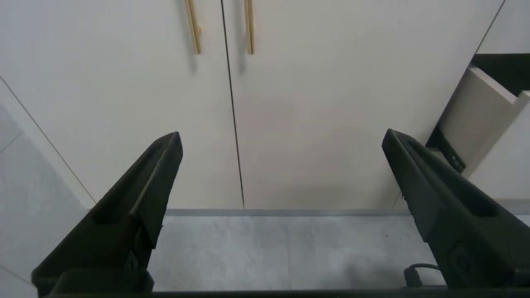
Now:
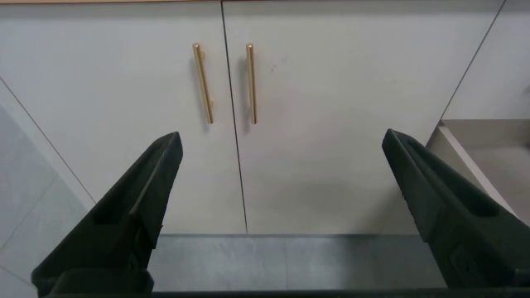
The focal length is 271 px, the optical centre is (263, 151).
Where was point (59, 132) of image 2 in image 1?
[13, 69]
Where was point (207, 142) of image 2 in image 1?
[195, 84]
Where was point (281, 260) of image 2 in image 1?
[282, 240]
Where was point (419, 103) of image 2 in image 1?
[451, 29]
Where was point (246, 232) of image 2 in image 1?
[243, 207]
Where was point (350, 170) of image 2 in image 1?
[364, 124]
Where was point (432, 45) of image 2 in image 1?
out of view
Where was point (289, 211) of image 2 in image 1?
[291, 180]
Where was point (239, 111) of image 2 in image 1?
[233, 39]
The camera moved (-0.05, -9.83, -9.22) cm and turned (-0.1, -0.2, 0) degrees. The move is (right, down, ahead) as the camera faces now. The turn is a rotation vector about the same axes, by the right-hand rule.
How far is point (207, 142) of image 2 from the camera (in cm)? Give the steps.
Same point in image 1: (195, 84)
Lens distortion: small
Corrected for the turn = (195, 84) rotated by (0.1, 0.2, 0) degrees = (196, 84)
Disparity in y = 84 - 142 = -58 px
Pixels from centre = 84 - 151 = -67 px
Depth = (focal length * move down - pixels from centre * move ahead) / disparity = (271 * (-9.83) - (-67) * (-9.22)) / (-58) = (-2663.93 - 617.74) / (-58) = -3281.67 / (-58) = 56.6 cm
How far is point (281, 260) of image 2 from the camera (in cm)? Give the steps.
Same point in image 1: (282, 240)
Lens distortion: small
Corrected for the turn = (282, 240) rotated by (0.1, 0.2, 0) degrees = (283, 239)
Disparity in y = 239 - 260 = -21 px
Pixels from centre = 239 - 151 = 88 px
Depth = (focal length * move down - pixels from centre * move ahead) / disparity = (271 * (-9.83) - 88 * (-9.22)) / (-21) = (-2663.93 - (-811.36)) / (-21) = -1852.57 / (-21) = 88.2 cm
